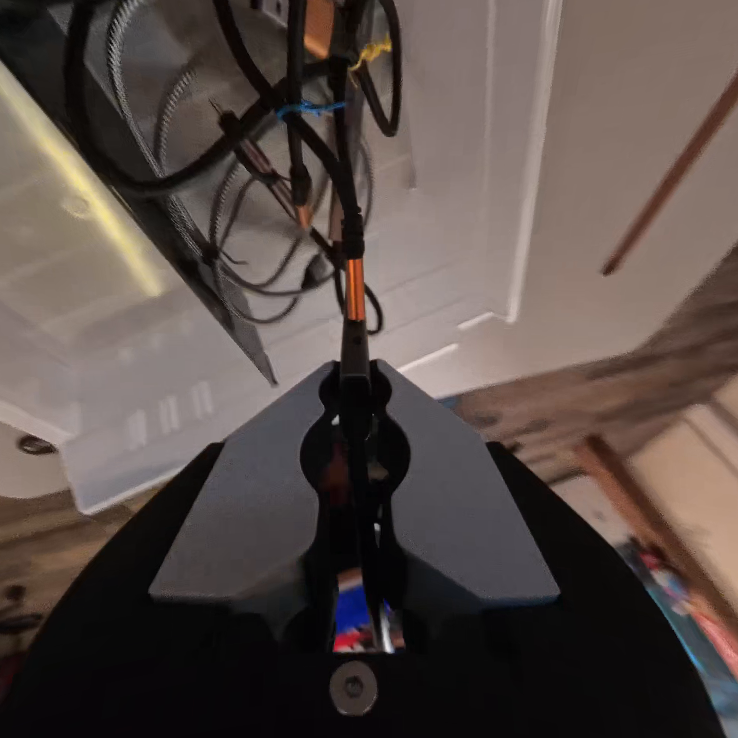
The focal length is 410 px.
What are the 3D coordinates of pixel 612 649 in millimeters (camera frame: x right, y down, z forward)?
(34, 39, 55)

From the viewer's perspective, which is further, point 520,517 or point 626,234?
point 626,234

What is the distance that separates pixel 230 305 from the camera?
0.855ft

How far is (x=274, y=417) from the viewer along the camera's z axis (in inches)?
4.07

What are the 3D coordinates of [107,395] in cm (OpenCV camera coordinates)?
(-17.9, 2.0, 27.7)

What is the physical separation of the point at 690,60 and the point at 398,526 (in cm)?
36.0

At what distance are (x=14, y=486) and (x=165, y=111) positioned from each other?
0.35 meters

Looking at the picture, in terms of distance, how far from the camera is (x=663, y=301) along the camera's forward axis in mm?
514

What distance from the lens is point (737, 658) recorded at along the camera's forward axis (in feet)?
8.10

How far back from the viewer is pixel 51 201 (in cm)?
20.5

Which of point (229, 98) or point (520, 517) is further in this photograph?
point (229, 98)

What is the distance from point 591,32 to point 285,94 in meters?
0.19

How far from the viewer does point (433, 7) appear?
18.1 centimetres

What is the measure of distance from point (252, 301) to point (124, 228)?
8.8cm

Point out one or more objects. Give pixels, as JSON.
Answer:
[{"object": "black usb-c cable", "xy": [354, 292]}, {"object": "tangled cables", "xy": [238, 147]}]

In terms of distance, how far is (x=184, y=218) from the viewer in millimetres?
223

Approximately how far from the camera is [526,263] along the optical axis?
0.37 metres
